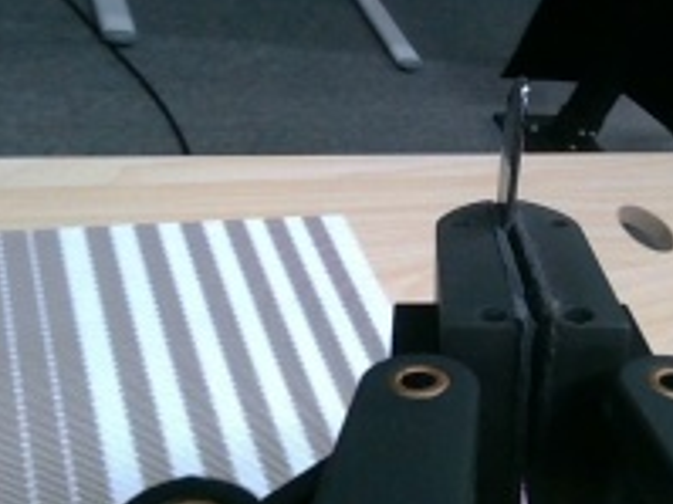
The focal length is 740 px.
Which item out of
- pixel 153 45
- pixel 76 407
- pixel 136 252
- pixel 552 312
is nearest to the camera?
pixel 552 312

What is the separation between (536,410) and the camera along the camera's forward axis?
8.0cm

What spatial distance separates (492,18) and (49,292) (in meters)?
2.305

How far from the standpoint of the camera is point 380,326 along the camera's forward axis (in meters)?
0.380

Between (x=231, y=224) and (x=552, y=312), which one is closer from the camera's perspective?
(x=552, y=312)

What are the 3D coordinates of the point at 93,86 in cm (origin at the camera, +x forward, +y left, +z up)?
(152.6, 47.9, 33.3)

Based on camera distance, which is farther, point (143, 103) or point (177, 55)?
point (177, 55)

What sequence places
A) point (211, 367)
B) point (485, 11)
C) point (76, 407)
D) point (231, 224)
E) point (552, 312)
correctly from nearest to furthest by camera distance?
point (552, 312) < point (76, 407) < point (211, 367) < point (231, 224) < point (485, 11)

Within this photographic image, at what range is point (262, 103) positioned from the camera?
1.668 metres

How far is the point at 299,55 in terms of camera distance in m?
1.851

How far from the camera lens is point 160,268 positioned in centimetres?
36.5

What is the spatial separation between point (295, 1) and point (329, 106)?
48.2cm

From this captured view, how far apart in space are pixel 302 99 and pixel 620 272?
52.29 inches

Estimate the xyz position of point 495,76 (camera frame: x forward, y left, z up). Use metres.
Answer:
(2.109, -0.470, 0.520)

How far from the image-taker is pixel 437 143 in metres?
1.766

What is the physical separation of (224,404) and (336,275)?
101 mm

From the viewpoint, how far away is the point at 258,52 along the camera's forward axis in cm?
180.0

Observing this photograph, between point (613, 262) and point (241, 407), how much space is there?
28.3 cm

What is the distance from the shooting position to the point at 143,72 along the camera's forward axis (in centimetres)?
161.1

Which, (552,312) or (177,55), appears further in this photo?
(177,55)

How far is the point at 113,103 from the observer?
151.2 centimetres

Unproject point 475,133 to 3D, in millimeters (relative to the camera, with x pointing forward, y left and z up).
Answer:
(1849, -358, 305)

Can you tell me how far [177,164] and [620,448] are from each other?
37.7 centimetres
